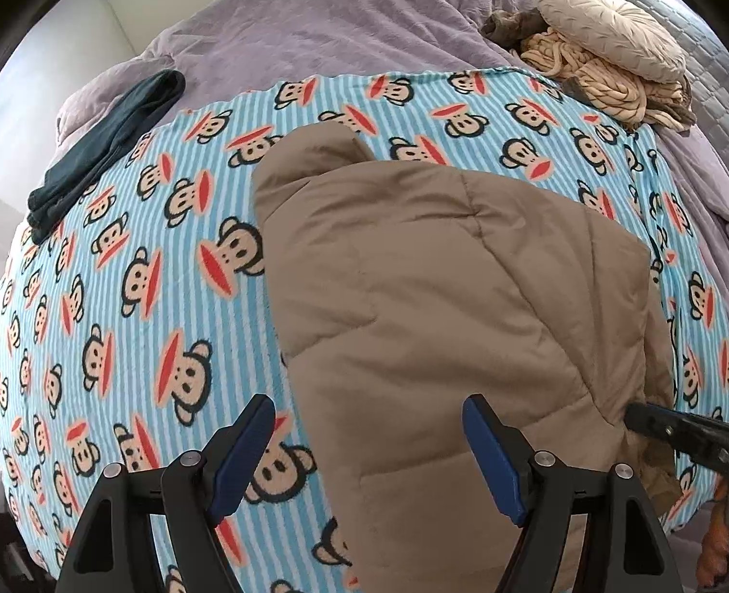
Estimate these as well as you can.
Could you estimate how far the spot at column 160, row 299 is from the camera? Use a full sentence.

Relative to the camera, the spot at column 160, row 299 sits at a depth of 0.263 metres.

Which is the far one, the spot at column 532, row 459 or the spot at column 483, row 76? Use a full sentence.

Between the spot at column 532, row 459 and the spot at column 483, row 76, the more distant from the lens is the spot at column 483, row 76.

If you stretched a string from the spot at column 351, row 104 straight to the spot at column 160, row 299, how long would it be? Use a full sentence.

Measured in 3D, the distance from the spot at column 351, row 104 to the spot at column 160, row 299 is 0.348 metres.

Does the spot at column 351, row 104 fall at a range of less than 0.19 metres from the camera? Reply YES or NO.

NO

From the camera's viewpoint, is the spot at column 535, row 108 closer in than the spot at column 242, row 532? Reply YES or NO.

NO

What is the depth value of the spot at column 473, row 73? Use a full sentence.

Relative to the camera, the spot at column 473, row 73 sits at a depth of 0.387 metres.

